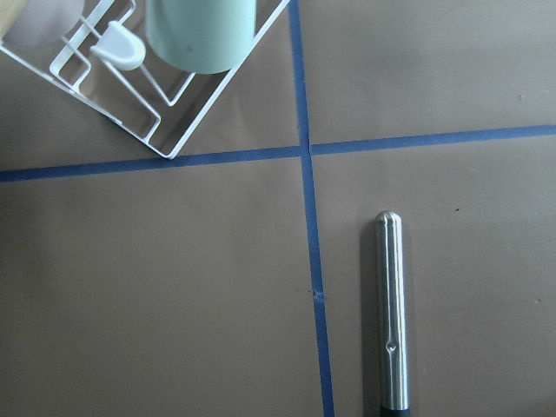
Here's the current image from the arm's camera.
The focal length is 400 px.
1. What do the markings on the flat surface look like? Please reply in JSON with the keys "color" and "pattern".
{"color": "blue", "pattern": "crossing straight lines"}
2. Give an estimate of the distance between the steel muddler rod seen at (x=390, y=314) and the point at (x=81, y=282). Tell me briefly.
276 mm
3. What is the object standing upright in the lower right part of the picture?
a shiny metal rod
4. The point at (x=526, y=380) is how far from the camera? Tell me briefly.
About 375 mm from the camera.
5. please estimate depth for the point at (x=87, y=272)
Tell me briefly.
Close to 362 mm.
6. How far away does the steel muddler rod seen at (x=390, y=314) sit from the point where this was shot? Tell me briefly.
Its depth is about 353 mm.
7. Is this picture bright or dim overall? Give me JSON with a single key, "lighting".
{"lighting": "dim"}
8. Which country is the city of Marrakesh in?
Marrakesh is in Morocco.
